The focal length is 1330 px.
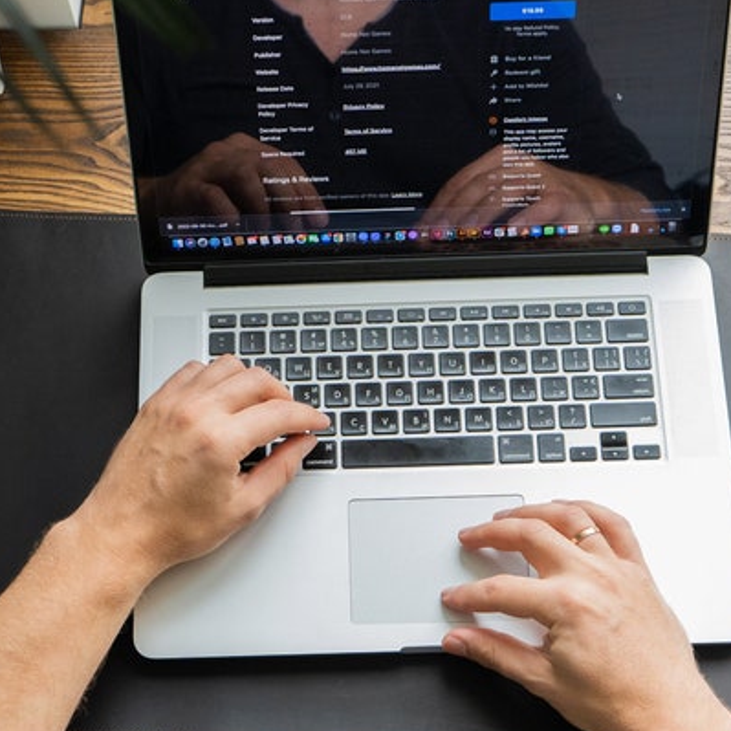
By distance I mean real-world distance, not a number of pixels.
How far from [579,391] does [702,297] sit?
0.12m

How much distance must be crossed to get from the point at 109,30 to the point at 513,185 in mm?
409

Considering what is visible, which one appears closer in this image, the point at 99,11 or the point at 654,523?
the point at 654,523

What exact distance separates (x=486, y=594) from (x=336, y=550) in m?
0.11

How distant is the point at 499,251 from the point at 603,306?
0.09 metres

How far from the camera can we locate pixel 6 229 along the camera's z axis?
1.07 metres

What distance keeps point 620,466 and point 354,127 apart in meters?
0.30

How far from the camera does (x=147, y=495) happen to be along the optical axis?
89cm

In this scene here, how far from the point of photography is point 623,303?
986mm

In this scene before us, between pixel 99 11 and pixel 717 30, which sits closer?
pixel 717 30

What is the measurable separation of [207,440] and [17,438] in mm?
191

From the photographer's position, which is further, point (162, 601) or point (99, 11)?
point (99, 11)

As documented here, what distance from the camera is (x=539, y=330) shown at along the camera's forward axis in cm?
98

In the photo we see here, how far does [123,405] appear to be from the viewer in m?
1.00

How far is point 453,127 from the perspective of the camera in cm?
94

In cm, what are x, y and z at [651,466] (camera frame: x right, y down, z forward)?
(20, 7, 94)

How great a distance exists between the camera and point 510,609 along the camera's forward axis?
87 centimetres

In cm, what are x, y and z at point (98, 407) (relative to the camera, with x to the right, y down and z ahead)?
(-20, 3, 101)

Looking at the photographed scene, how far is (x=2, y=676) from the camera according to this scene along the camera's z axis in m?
0.84

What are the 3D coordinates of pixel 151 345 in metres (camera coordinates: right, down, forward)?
(-0.16, -0.02, 0.99)

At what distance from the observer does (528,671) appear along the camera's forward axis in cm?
87
